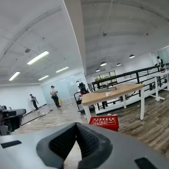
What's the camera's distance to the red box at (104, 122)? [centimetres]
64.3 centimetres
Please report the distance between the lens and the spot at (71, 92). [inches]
228.9 inches
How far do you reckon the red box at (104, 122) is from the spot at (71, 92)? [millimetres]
5388 millimetres
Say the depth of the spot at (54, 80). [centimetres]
587.8 centimetres
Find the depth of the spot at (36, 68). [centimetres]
422.4 centimetres
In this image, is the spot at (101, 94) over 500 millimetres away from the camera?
yes
